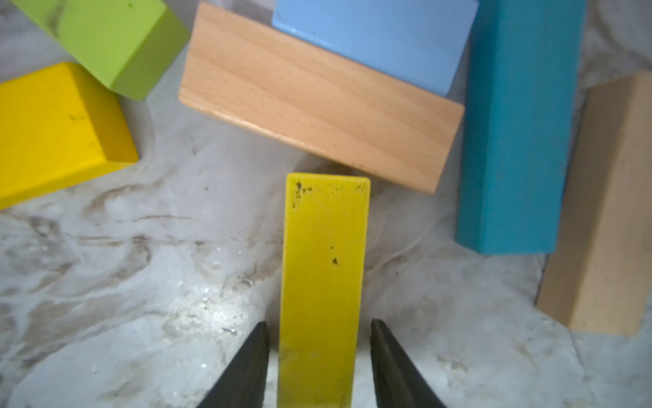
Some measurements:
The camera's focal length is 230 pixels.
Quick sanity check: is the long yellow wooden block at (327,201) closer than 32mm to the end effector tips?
no
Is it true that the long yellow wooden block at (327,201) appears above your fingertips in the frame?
yes
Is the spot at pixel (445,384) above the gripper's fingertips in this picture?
no
